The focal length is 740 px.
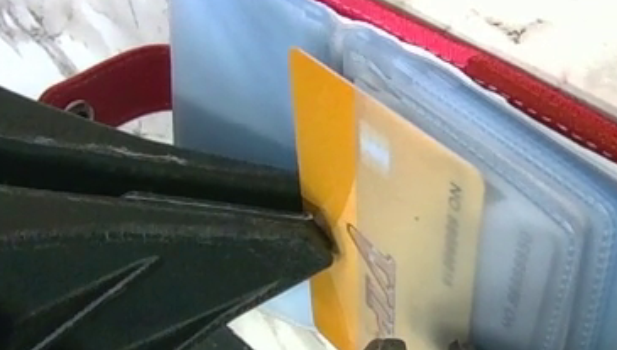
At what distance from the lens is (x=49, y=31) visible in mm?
341

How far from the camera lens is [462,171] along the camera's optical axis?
12.3cm

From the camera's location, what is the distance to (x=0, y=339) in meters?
0.17

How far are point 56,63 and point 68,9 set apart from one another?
0.05m

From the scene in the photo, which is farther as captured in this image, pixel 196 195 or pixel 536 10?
pixel 196 195

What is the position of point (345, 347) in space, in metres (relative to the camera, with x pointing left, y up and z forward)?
(-0.009, -0.043, 0.183)

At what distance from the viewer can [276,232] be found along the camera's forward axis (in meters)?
0.16

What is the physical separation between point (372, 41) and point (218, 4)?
4.8 cm

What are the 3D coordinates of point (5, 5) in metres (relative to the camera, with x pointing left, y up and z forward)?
(0.137, 0.077, 0.386)

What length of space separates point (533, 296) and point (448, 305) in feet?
0.08

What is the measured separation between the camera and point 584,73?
0.344 feet

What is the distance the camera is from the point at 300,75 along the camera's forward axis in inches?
6.11

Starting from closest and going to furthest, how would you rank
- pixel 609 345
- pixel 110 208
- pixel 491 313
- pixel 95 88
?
pixel 609 345, pixel 491 313, pixel 110 208, pixel 95 88

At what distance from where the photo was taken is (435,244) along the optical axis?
137mm

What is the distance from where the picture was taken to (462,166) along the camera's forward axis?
123 millimetres

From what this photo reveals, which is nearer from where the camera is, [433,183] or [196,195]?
[433,183]

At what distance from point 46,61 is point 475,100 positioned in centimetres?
28.9

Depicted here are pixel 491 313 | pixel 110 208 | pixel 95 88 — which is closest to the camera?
pixel 491 313

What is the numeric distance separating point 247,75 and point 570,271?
9.2 centimetres

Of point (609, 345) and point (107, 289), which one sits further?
point (107, 289)

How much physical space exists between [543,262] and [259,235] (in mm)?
67

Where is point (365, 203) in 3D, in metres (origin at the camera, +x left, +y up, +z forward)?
(-0.012, -0.006, 0.151)

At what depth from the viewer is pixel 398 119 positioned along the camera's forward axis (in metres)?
0.13
